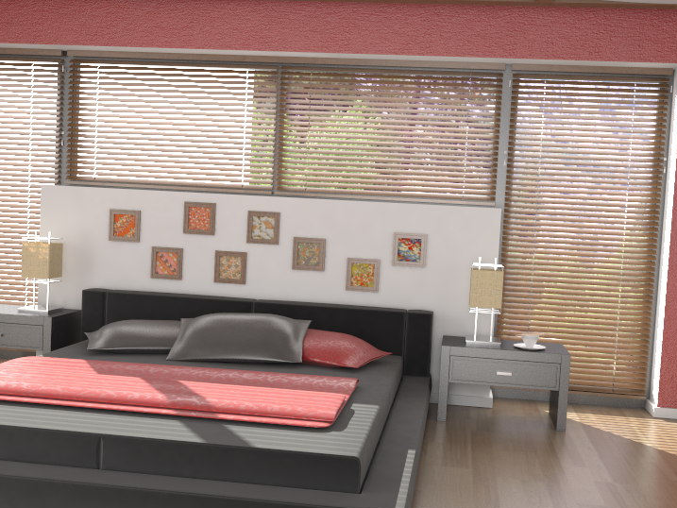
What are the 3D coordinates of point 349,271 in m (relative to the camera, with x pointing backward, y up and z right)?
(-5.11, -0.11, 0.07)

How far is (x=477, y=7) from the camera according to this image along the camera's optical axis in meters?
5.03

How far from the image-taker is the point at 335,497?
109 inches

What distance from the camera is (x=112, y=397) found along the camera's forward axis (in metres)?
3.33

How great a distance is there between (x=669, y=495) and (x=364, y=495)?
1.53m

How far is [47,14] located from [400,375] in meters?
3.22

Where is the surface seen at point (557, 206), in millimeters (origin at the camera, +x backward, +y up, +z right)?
(-5202, 297, 1367)

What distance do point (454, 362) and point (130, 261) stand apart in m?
2.15

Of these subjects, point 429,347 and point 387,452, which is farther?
point 429,347

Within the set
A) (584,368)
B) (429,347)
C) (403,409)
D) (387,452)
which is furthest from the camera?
(584,368)

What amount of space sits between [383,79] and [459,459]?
101 inches

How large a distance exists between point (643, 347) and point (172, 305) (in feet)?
9.55

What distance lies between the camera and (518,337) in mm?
5270

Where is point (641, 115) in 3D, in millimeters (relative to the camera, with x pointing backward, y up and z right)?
(-5082, 843, 1849)

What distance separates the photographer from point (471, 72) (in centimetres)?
525

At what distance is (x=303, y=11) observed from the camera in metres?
5.19

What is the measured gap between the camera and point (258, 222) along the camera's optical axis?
5.18 m

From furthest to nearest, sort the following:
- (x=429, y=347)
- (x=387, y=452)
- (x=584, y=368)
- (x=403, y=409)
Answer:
(x=584, y=368), (x=429, y=347), (x=403, y=409), (x=387, y=452)

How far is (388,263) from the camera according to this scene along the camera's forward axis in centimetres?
508

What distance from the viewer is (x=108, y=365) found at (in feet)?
13.1

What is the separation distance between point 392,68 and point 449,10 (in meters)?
0.52

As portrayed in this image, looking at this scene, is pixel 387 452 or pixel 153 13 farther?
pixel 153 13

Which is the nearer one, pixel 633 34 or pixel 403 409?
pixel 403 409
